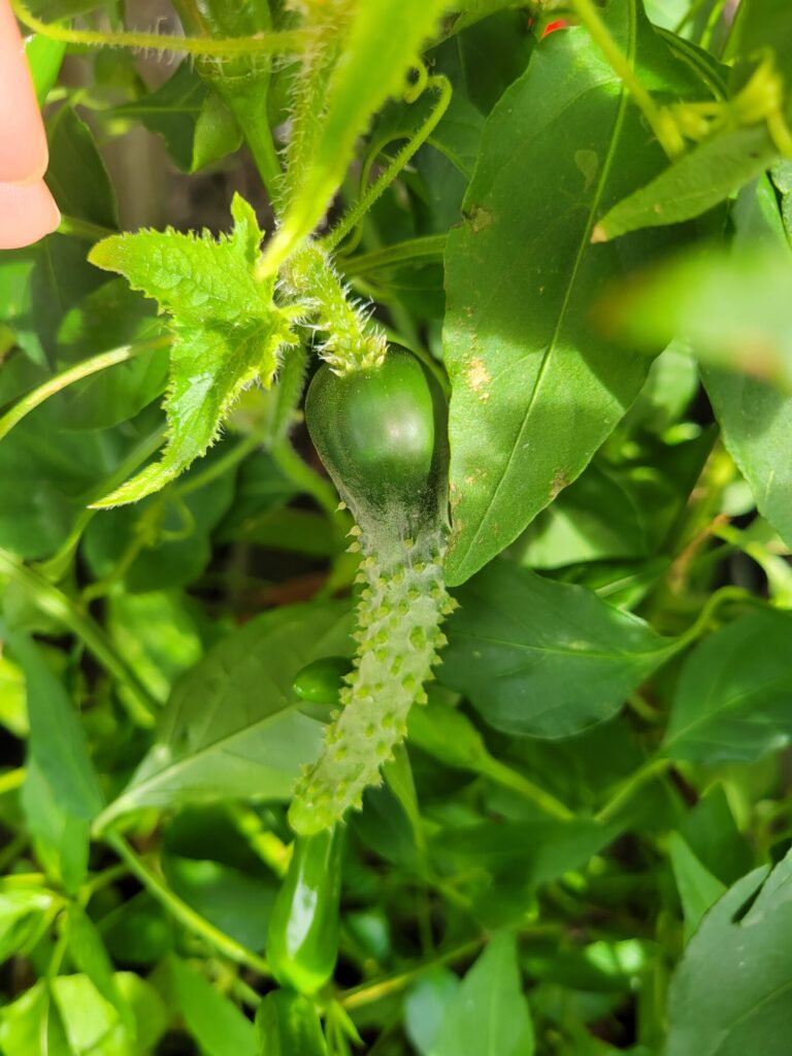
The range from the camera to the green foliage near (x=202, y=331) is 0.169 meters.
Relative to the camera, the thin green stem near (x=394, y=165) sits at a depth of 0.183 meters.
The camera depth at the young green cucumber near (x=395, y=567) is 0.186 meters.
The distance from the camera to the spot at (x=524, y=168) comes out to 0.174 meters.
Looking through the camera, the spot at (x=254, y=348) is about 0.171 meters away.
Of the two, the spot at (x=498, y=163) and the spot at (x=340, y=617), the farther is the spot at (x=340, y=617).
